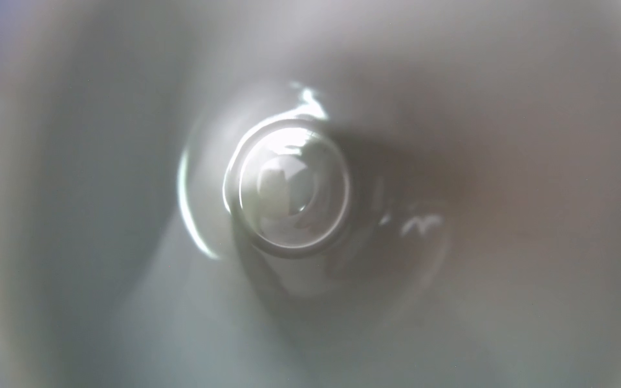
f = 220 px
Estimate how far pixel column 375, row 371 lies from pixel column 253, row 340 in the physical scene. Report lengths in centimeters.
I get 4.2 cm.
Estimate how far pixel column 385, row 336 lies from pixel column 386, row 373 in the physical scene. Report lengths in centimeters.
I get 5.1 cm.
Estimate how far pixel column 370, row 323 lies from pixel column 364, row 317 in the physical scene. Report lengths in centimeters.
I get 0.4 cm.
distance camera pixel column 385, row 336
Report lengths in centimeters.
Close to 10.4 cm.
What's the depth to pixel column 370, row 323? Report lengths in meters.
It's about 0.109 m away.
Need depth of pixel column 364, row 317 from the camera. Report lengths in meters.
About 0.111 m.
